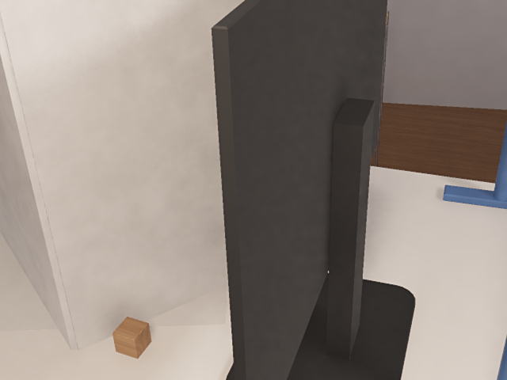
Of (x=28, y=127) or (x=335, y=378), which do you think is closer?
(x=28, y=127)

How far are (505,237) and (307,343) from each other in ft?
1.123

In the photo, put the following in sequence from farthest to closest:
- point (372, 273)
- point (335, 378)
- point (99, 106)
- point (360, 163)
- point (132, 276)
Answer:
point (372, 273) > point (132, 276) > point (335, 378) > point (99, 106) > point (360, 163)

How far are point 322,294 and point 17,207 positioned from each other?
36.0cm

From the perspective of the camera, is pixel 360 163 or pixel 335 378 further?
pixel 335 378

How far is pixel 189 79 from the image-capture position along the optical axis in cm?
66.1

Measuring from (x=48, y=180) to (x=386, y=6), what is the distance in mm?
427

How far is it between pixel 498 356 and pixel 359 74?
13.13 inches

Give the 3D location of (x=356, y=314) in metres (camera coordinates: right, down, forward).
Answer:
(0.109, 0.131, 0.699)

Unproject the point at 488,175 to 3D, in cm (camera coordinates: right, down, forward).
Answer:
(97.9, -6.1, 276.4)

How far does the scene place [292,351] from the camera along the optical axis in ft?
1.765

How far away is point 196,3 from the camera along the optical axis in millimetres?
629

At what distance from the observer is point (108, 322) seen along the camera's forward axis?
73.6 cm

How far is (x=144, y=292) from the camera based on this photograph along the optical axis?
74.7 centimetres

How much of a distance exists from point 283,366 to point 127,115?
0.283 metres

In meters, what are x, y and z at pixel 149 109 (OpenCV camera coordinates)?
(-0.102, -0.079, 0.650)

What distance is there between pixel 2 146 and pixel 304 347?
1.250 ft

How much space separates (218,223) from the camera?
76.6cm

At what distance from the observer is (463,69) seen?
10.643ft

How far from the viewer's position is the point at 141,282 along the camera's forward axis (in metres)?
0.738

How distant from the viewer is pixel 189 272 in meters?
0.773

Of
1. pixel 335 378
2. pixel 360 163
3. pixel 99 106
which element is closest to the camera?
pixel 360 163

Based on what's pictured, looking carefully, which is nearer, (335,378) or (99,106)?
(99,106)
